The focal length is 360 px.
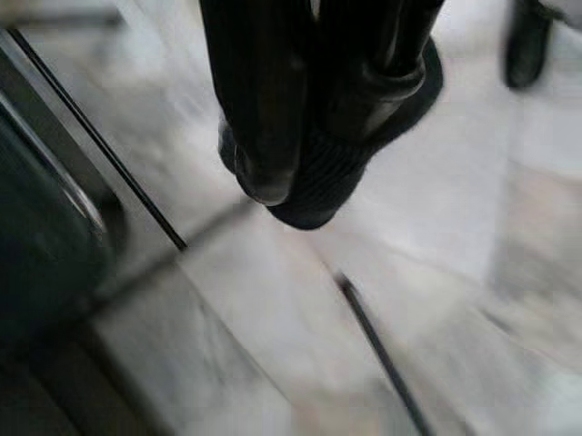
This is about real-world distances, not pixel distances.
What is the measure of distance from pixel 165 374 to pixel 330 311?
15.89 inches

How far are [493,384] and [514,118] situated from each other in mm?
496

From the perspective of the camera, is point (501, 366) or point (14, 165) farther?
point (501, 366)

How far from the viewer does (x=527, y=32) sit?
0.563 m

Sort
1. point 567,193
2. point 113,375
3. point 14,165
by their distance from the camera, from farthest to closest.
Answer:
1. point 113,375
2. point 567,193
3. point 14,165

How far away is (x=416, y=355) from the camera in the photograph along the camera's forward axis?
0.697 meters

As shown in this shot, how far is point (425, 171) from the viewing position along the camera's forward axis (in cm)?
63.3

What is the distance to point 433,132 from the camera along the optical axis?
618mm

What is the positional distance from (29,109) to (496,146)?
2.129ft

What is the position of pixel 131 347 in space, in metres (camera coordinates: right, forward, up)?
(-0.357, 0.799, -0.277)

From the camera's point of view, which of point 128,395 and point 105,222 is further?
point 128,395

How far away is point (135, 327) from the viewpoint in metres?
0.785

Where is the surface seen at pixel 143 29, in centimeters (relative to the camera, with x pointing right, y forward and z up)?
(-26.7, 64.4, 34.9)

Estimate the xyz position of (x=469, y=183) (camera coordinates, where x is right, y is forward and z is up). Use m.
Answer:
(0.311, 0.628, 0.069)

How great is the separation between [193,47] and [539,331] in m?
0.819

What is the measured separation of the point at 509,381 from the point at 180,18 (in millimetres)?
908

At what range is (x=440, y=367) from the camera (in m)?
0.696

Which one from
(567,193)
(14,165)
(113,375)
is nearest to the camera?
(14,165)

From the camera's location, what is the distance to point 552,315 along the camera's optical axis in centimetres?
65.7

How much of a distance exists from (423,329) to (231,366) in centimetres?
39.7

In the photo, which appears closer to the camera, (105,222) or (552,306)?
(105,222)

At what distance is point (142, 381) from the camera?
0.812 meters

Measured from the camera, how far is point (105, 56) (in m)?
0.659
